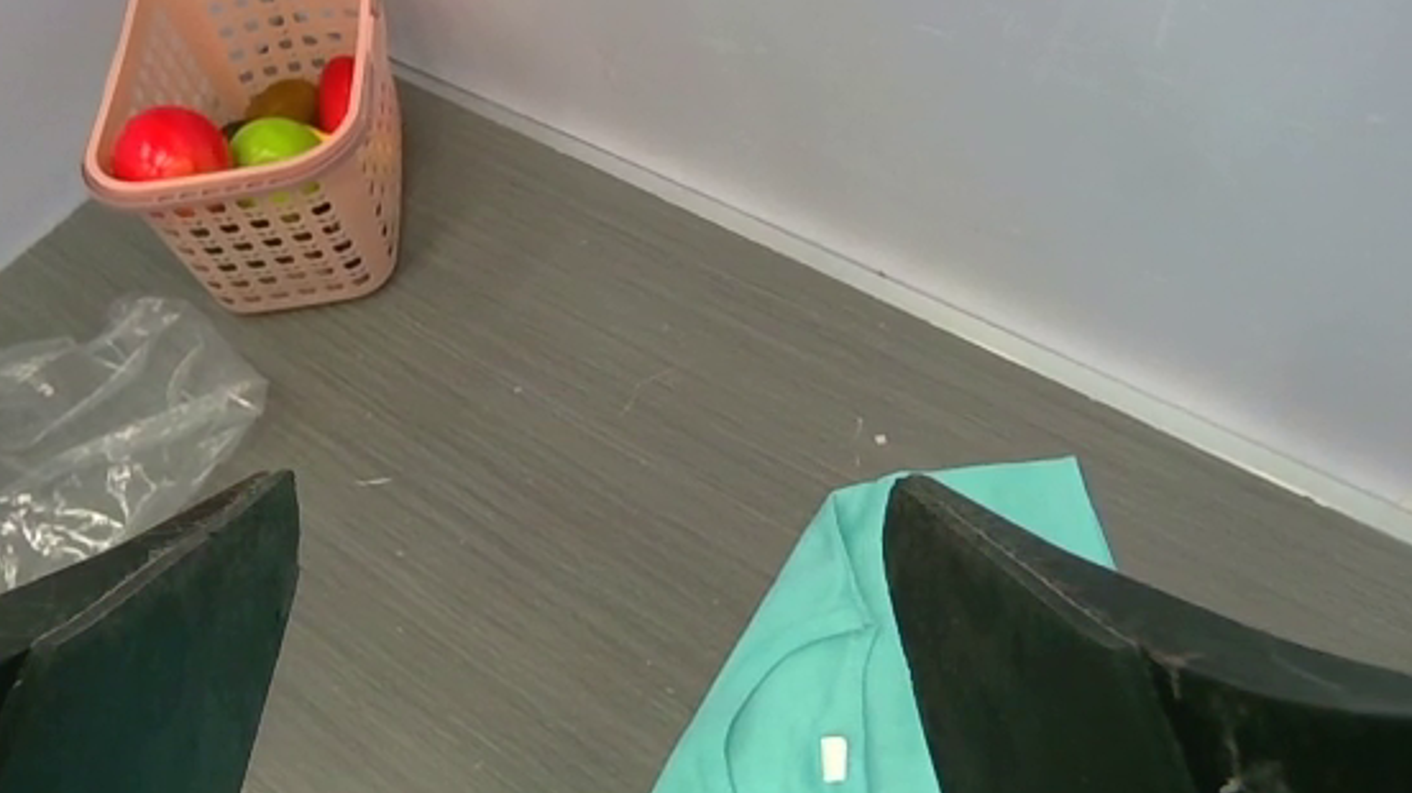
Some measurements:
Query: After a pan to centre the apple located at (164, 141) that goes twice as far as needed, on which side of centre does the apple end up, left or right?
Options: left | right
Result: right
Query: If the apple swapped spots with whatever lies at the centre of the frame, would the apple head left or right?
Options: left | right
Result: right
Query: If a pan meant to centre the pink basket located at (239, 14) went the right way but far too far, which edge of the view would the pink basket located at (239, 14) drift toward, right or left?
Options: right | left
Result: right
